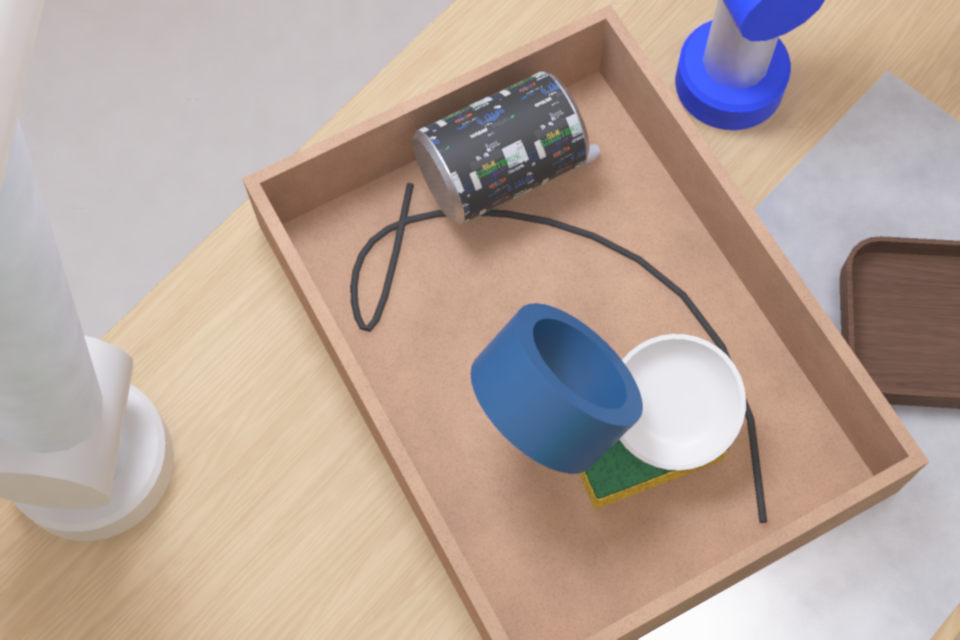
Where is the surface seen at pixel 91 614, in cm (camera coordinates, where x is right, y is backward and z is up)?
(-26.2, -92.4, -19.9)

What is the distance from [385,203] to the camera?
1.034m

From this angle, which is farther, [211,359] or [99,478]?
[211,359]

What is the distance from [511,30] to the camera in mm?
1096

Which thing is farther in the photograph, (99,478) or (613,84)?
(613,84)

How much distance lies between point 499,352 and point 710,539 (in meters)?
0.211

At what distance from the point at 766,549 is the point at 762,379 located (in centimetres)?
15.8

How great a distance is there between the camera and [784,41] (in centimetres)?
109.0

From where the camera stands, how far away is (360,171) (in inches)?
40.11

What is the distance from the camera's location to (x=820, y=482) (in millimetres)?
948

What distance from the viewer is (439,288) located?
1.007 meters

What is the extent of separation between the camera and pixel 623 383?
88.8 cm

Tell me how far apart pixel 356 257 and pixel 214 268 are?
106mm

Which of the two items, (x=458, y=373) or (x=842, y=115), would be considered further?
(x=842, y=115)

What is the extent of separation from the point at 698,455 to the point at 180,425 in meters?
0.364

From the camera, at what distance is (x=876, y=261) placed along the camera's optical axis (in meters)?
1.011

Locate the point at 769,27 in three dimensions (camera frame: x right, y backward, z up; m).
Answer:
(0.198, -0.939, 0.200)

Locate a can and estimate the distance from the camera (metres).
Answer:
(501, 147), 0.958 metres
